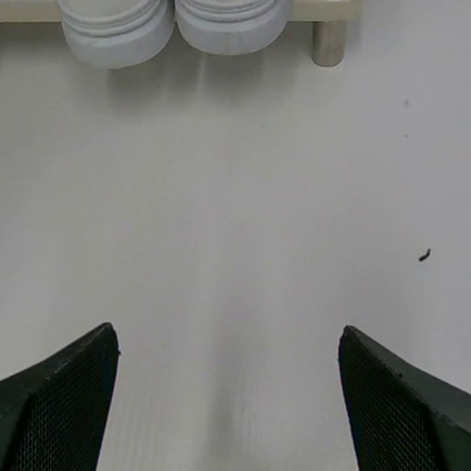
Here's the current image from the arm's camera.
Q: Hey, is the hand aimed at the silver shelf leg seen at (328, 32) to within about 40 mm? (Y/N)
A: N
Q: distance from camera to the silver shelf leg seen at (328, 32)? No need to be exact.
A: 343 mm
